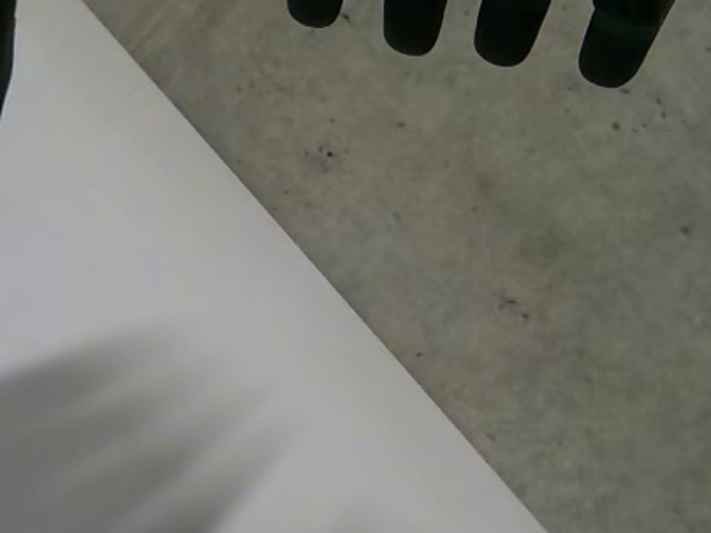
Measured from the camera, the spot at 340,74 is 24 inches away.
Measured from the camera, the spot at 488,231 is 24 inches away.
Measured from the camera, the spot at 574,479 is 24 inches away.
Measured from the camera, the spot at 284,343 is 18 inches away.
